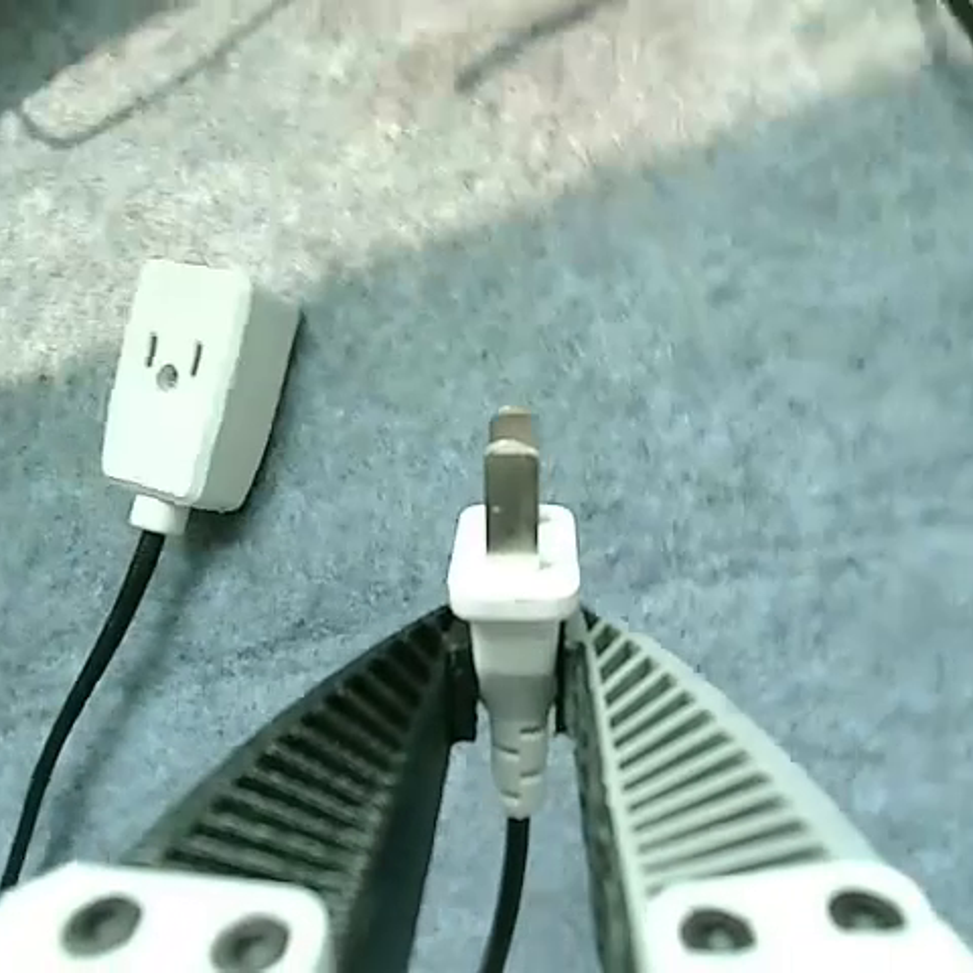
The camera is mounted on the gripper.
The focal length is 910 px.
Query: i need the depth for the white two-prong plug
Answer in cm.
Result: approx. 11.1 cm
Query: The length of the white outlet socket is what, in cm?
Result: approx. 5.7 cm
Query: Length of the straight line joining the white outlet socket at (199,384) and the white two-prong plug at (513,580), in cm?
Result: approx. 10.9 cm
